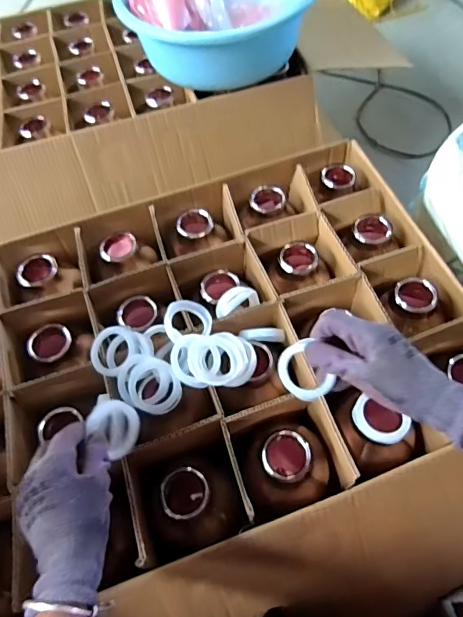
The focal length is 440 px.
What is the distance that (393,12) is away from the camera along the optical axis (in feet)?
5.644

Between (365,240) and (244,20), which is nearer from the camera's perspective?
(365,240)

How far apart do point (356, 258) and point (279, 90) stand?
388 millimetres

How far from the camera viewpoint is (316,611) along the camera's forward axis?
19.47 inches

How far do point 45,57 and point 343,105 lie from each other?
3.068 ft

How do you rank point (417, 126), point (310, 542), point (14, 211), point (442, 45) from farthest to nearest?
point (442, 45), point (417, 126), point (14, 211), point (310, 542)

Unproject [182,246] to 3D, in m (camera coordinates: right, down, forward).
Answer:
(-0.074, -0.094, 0.669)

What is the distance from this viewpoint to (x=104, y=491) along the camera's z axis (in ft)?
1.270

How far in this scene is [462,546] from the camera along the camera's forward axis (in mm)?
532

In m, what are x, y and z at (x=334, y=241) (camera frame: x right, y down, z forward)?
(0.143, -0.094, 0.617)

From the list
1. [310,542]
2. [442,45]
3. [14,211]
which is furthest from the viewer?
[442,45]

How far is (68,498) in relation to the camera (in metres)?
0.359

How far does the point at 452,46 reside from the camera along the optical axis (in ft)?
5.784

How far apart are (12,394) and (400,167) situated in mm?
1171

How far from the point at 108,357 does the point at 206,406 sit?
0.132m

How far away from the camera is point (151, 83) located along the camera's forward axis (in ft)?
2.805

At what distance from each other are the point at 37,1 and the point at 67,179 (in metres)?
1.774

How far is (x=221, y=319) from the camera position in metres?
0.559

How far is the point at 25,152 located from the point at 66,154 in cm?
6.7

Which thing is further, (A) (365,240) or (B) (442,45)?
(B) (442,45)

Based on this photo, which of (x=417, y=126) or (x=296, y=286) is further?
(x=417, y=126)

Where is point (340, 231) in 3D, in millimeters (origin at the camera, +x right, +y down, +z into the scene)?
(154, -108, 625)

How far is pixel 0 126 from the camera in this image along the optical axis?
2.645 ft
